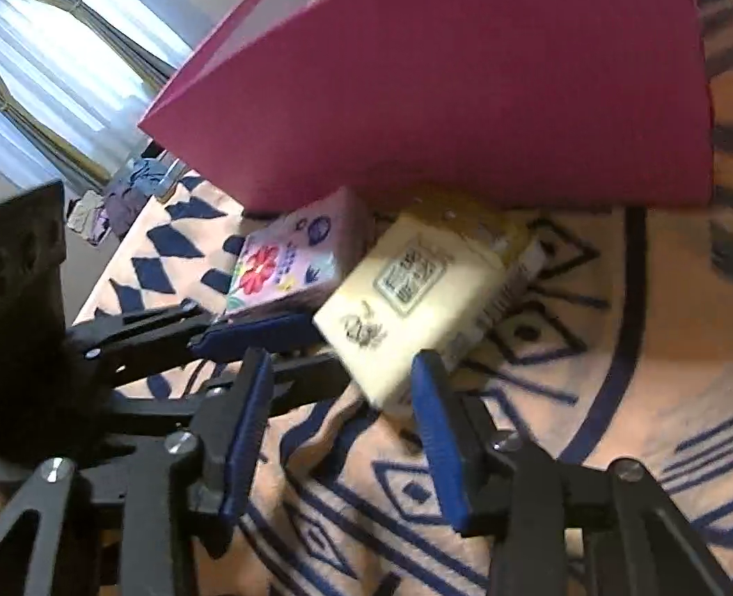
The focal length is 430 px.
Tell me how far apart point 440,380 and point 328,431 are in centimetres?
7.6

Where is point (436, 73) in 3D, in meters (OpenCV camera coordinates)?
(0.021, -0.063, 0.109)

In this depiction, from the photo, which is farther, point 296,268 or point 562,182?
point 296,268

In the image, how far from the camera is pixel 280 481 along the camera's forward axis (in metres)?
0.164

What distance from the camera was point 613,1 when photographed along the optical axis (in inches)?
2.50

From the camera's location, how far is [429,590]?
0.108m

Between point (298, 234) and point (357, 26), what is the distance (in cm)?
11.0

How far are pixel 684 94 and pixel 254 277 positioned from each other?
190mm

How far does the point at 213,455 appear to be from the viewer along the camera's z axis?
0.250ft

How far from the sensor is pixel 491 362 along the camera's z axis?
0.139 meters

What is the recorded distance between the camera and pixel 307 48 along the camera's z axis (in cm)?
11.8

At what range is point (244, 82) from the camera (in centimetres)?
14.8

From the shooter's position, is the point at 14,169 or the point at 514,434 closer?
the point at 514,434

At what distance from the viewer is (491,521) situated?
0.069 m

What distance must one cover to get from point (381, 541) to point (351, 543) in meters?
0.012

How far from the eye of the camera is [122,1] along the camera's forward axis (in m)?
1.902

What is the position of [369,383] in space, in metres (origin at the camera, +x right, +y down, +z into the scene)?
(0.001, 0.027, 0.135)

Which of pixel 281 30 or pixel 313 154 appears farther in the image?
pixel 313 154

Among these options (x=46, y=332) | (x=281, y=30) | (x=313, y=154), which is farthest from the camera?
(x=313, y=154)

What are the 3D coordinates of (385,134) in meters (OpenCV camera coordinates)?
(0.007, -0.059, 0.148)

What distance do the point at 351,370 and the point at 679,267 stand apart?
113 mm

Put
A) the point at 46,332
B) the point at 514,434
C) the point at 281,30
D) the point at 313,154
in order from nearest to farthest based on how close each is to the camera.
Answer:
the point at 514,434 → the point at 281,30 → the point at 46,332 → the point at 313,154

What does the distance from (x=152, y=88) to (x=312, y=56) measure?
2.738 m
